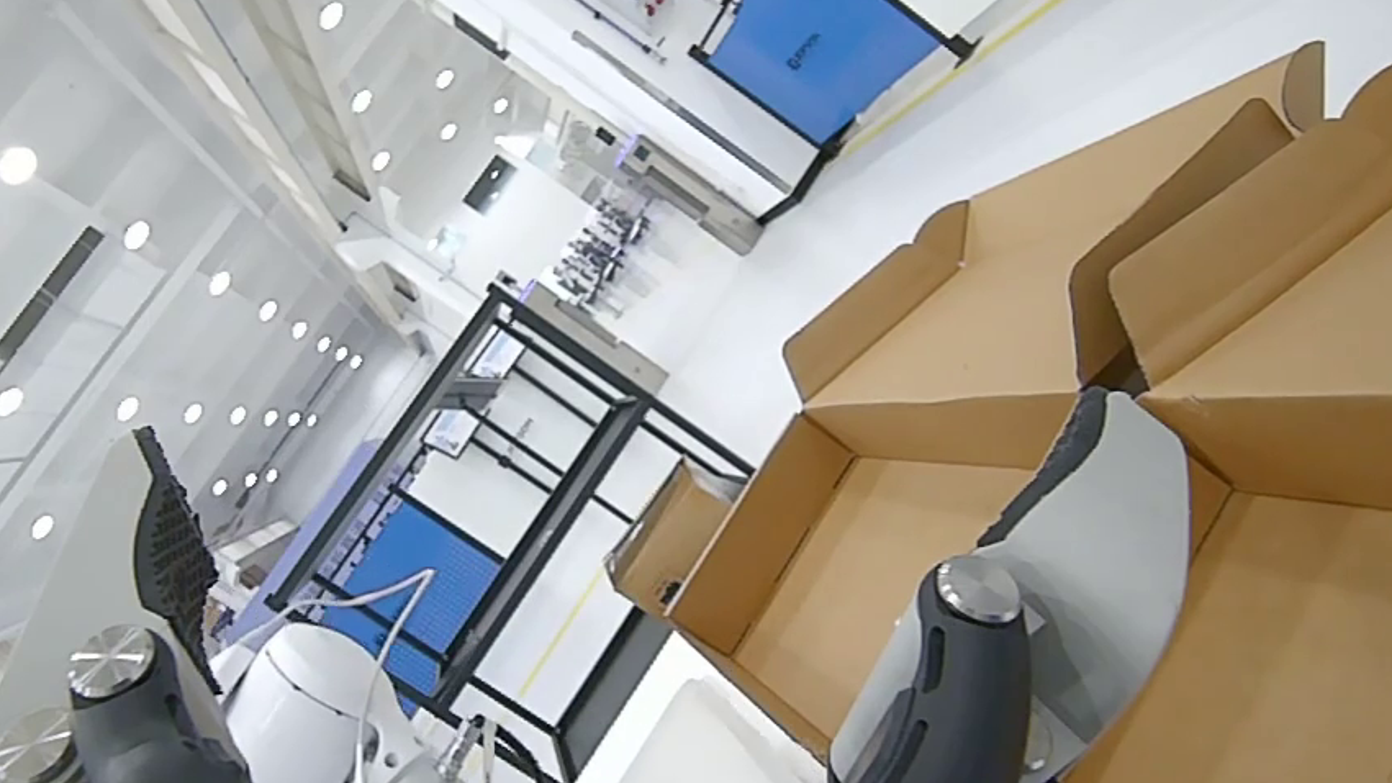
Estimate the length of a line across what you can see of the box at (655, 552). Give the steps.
Actual size ≈ 29.1 cm
Edge pixels: (628, 596), (707, 474)
Size in the image = √((707 − 628)² + (596 − 474)²) = 145 px
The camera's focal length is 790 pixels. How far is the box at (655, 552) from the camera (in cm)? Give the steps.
Depth = focal length × actual size ÷ size in the image = 790 × 29.1 ÷ 145 = 158.5 cm
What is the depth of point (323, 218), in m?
5.11
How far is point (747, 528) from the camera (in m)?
0.65
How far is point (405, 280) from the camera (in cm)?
521.4
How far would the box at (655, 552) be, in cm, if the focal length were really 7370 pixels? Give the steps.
Depth = focal length × actual size ÷ size in the image = 7370 × 29.1 ÷ 145 = 1479.1 cm
